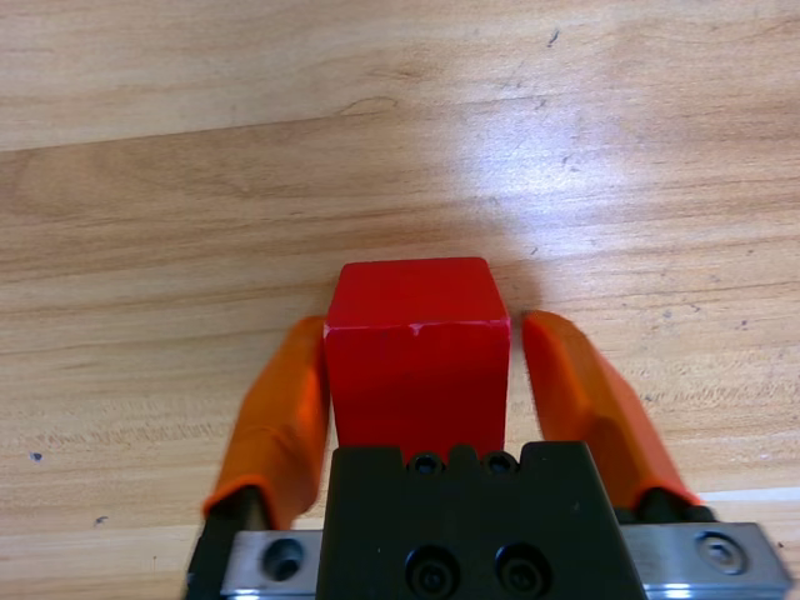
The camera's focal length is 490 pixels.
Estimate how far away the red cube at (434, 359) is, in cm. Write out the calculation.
True span ≈ 3.9 cm
Edge pixels: (326, 365), (508, 355)
Span in pixels = √((508 − 326)² + (365 − 355)²) = 182 px
Depth = focal length × true span / span in pixels = 490 × 3.9 / 182 = 10.5 cm
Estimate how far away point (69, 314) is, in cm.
14.8
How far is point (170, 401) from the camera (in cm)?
16.2
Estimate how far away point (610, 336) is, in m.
0.150
